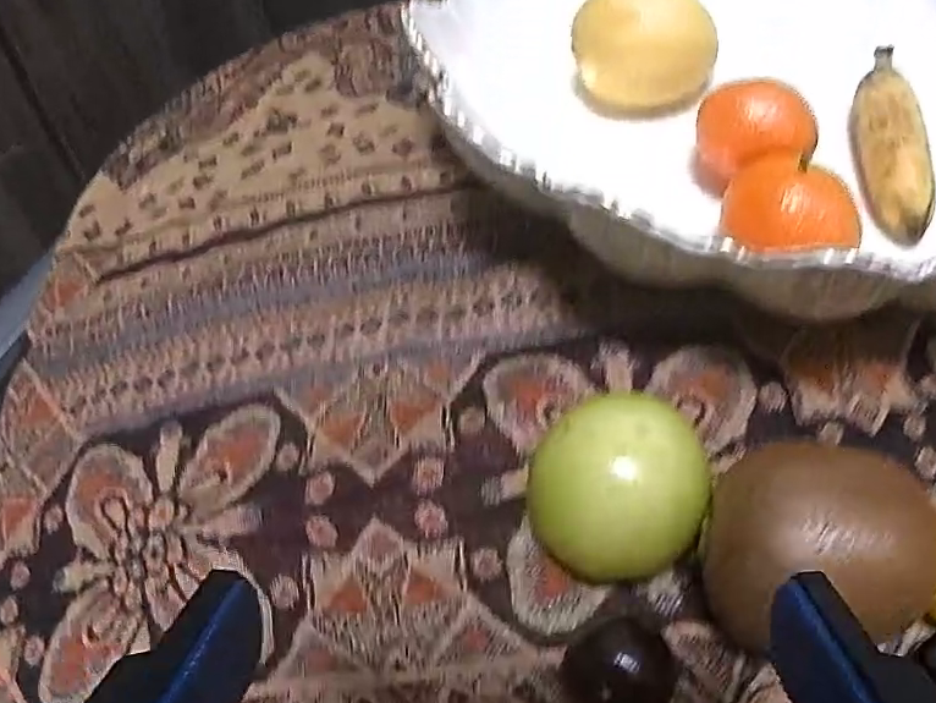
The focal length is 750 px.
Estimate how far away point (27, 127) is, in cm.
32.5
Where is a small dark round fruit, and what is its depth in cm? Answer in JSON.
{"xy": [620, 670], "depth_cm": 16.2}
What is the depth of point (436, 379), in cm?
23.6
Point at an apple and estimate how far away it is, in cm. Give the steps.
Position in the image: (620, 477)
Edge pixels: (531, 527), (701, 450)
Apparent span = √((701 − 531)² + (527 − 450)²) = 187 px
True span ≈ 4.6 cm
Depth = focal length × true span / apparent span = 750 × 4.6 / 187 = 18.4 cm
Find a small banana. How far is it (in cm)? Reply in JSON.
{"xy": [885, 119], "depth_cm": 25.3}
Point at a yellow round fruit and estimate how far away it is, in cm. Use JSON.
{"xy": [640, 40], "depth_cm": 26.5}
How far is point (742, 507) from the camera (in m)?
0.16
